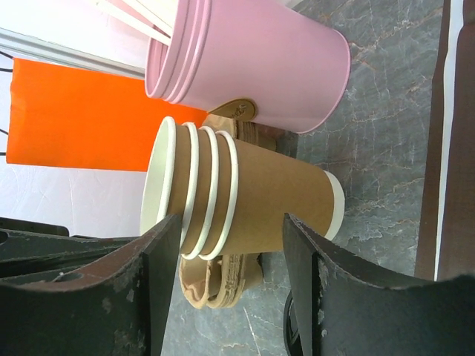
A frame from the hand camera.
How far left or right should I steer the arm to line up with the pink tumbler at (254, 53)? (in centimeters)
right by 1.7 cm
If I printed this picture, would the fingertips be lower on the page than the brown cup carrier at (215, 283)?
no
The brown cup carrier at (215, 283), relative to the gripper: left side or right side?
left
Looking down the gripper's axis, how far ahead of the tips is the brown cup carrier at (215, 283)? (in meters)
roughly 0.024 m
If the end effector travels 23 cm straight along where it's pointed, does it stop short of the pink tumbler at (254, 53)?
no
